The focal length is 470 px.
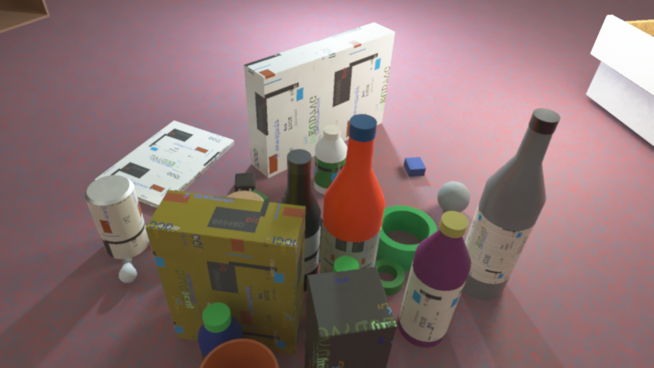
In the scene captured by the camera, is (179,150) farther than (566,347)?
Yes

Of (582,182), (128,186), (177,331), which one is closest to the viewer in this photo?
(177,331)

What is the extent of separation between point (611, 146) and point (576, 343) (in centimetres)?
55.8

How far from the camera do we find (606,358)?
25.10 inches

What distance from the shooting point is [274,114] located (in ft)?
2.669

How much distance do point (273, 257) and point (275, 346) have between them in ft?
0.583

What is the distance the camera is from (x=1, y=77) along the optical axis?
1136 millimetres

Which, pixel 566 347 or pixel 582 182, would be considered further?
pixel 582 182

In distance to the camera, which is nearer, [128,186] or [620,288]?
[128,186]

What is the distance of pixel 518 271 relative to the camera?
746mm

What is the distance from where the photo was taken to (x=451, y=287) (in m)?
0.552

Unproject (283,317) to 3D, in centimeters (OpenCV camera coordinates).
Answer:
(-5.3, 16.1, 56.6)

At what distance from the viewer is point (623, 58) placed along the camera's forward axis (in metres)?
1.000

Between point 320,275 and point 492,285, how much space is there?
32.5cm

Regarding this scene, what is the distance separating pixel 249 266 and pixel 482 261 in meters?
0.335

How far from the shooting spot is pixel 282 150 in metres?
0.879

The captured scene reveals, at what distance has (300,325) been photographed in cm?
64.3

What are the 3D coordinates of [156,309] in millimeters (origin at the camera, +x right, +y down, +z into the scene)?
(-241, 178, 663)

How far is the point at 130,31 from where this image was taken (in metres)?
1.372

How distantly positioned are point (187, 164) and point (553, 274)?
2.205ft

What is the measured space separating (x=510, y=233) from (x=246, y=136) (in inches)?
23.08

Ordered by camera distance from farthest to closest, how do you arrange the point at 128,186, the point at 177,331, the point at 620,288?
the point at 620,288 > the point at 128,186 > the point at 177,331

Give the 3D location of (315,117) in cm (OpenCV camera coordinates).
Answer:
(-2.2, -12.6, 89.4)
